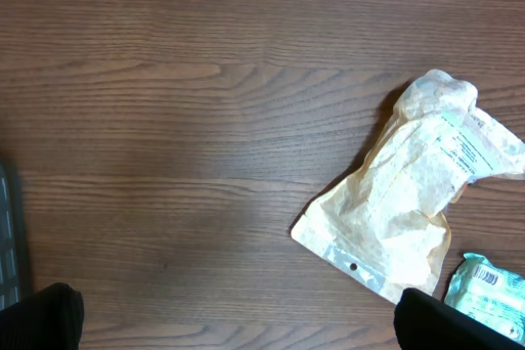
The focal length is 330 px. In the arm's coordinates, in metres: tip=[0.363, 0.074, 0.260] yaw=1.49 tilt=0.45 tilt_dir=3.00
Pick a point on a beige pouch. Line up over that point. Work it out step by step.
Beige pouch: pixel (374, 228)
Spot straight below the gripper: (227, 213)
Gap right in the image ≈ 0.146 m
Gap up in the image ≈ -0.010 m
Image right, in the arm's axes = (cos(yaw), sin(yaw)) = (cos(1.49), sin(1.49)) = (0.081, 0.997)
Image up, in the arm's axes = (-sin(yaw), cos(yaw)) = (-0.997, 0.081)
Move = gap right × image right + gap up × image up = 0.146 × (0.081, 0.997) + (-0.010) × (-0.997, 0.081) = (0.022, 0.145) m
Target = tip + move = (0.363, 0.074) + (0.022, 0.145) = (0.385, 0.219) m
Length of the move = √(0.022² + 0.145²) = 0.147 m
Lined up before moving (within 0.02 m)? 0.147 ≥ 0.02, so no
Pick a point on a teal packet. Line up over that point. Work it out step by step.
Teal packet: pixel (490, 295)
Spot straight below the gripper: (227, 213)
Gap right in the image ≈ 0.280 m
Gap up in the image ≈ -0.082 m
Image right, in the arm's axes = (cos(yaw), sin(yaw)) = (cos(1.49), sin(1.49)) = (0.081, 0.997)
Image up, in the arm's axes = (-sin(yaw), cos(yaw)) = (-0.997, 0.081)
Move = gap right × image right + gap up × image up = 0.280 × (0.081, 0.997) + (-0.082) × (-0.997, 0.081) = (0.104, 0.273) m
Target = tip + move = (0.363, 0.074) + (0.104, 0.273) = (0.467, 0.347) m
Length of the move = √(0.104² + 0.273²) = 0.292 m
Lined up before moving (within 0.02 m)? 0.292 ≥ 0.02, so no
